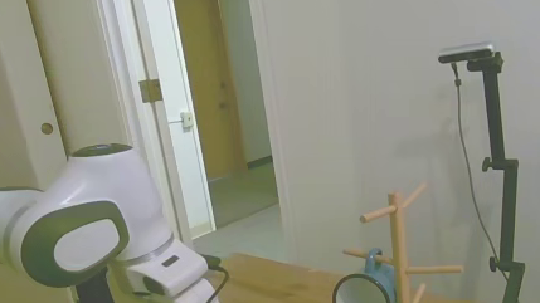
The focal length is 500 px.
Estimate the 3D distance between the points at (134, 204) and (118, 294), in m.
0.19
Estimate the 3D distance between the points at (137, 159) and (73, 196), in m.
0.09
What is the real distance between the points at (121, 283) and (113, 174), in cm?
14.6
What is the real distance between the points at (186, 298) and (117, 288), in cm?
16.3
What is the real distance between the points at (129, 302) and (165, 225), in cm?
15.0
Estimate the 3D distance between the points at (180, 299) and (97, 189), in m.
0.16
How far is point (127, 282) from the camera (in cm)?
60.9
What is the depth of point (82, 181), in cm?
54.2
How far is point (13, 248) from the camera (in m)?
0.52
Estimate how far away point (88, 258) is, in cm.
52.7
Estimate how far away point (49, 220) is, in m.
0.51
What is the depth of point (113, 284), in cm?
69.8
